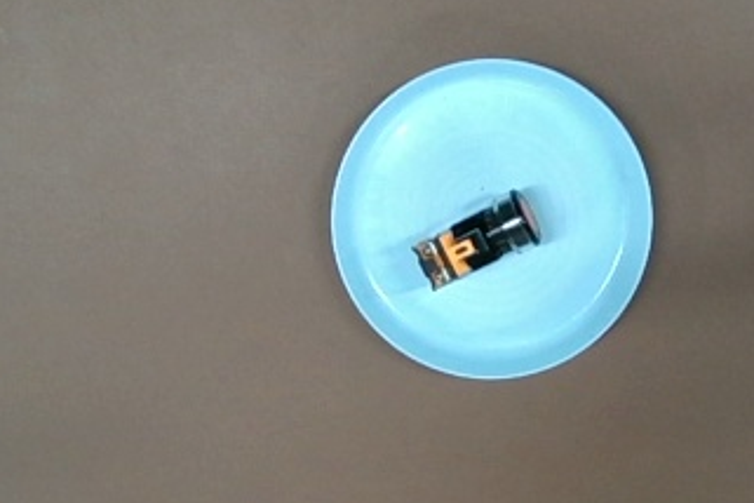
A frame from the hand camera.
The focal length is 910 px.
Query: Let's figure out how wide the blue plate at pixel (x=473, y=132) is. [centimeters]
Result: Approx. 18.6 cm.
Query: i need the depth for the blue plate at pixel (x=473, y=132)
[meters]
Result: Approx. 0.527 m.
